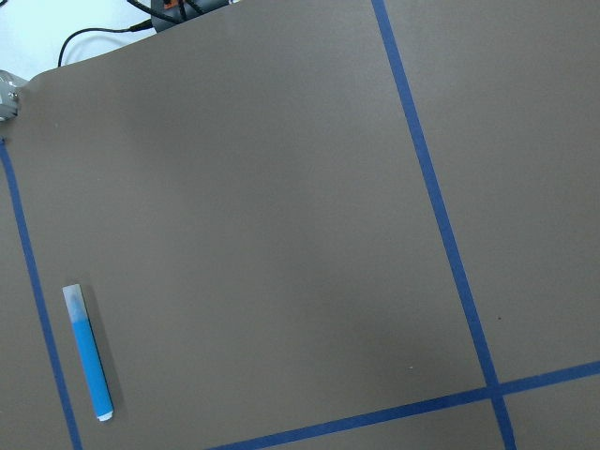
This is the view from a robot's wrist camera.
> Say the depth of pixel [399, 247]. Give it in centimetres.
Around 38 cm.
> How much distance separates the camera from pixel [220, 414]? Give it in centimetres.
Around 40 cm.
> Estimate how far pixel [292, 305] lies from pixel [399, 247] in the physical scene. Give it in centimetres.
Around 11 cm.
